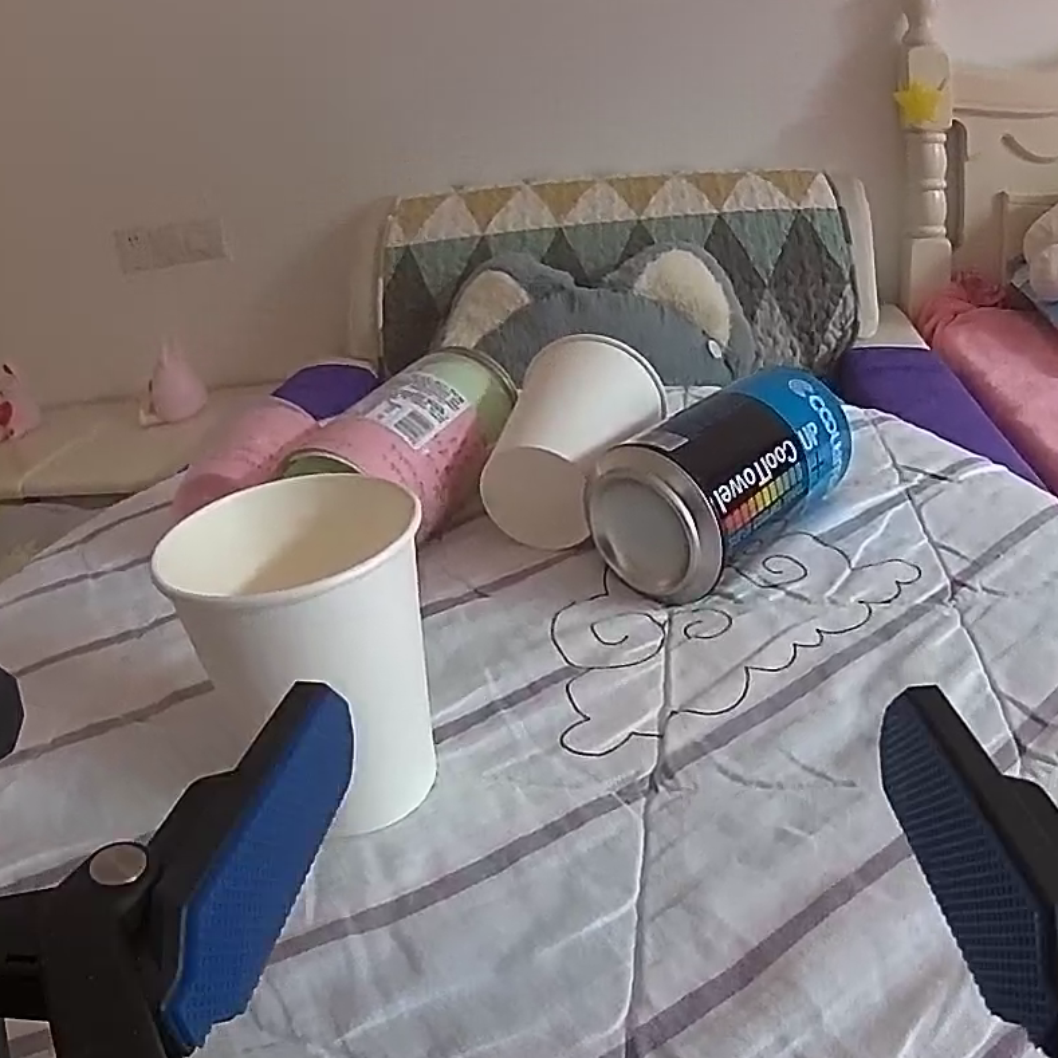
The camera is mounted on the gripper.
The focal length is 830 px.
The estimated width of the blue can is 6 centimetres.
